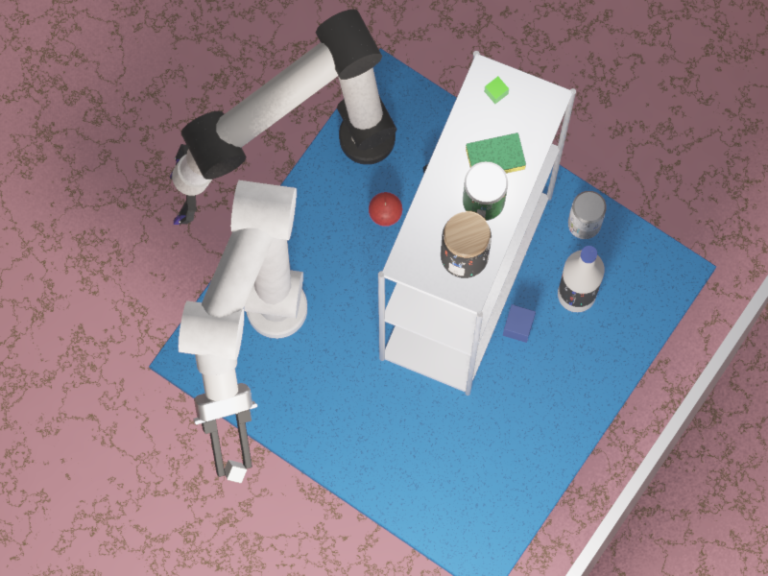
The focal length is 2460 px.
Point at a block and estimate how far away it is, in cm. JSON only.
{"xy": [496, 89], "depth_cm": 422.9}
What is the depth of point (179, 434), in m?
5.40
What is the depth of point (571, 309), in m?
4.82
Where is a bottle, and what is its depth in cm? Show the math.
Position in the image: (581, 279)
Edges: (563, 272), (600, 285)
Span in the image = √((600 - 563)² + (285 - 272)²) = 39 px
True span ≈ 7.4 cm
Depth = focal length · true span / span in the image = 2460 · 7.4 / 39 = 466.8 cm
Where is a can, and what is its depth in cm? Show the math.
Position in the image: (587, 214)
Edges: (570, 210), (603, 219)
Span in the image = √((603 - 570)² + (219 - 210)²) = 34 px
True span ≈ 6.5 cm
Depth = focal length · true span / span in the image = 2460 · 6.5 / 34 = 470.3 cm
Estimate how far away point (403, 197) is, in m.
4.89
